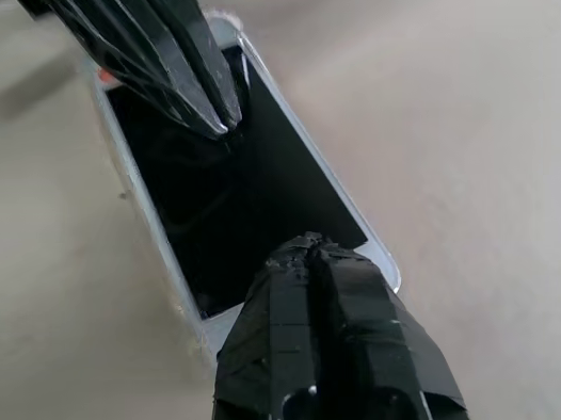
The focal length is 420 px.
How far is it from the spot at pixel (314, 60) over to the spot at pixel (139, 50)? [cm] approximately 7.4 cm
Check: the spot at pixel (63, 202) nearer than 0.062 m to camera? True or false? false
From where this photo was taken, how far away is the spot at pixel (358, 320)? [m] approximately 0.064 m
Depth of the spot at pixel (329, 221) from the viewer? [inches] approximately 5.1 in
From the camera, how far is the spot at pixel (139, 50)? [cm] approximately 11.3 cm
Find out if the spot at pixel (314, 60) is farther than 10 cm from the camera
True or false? true
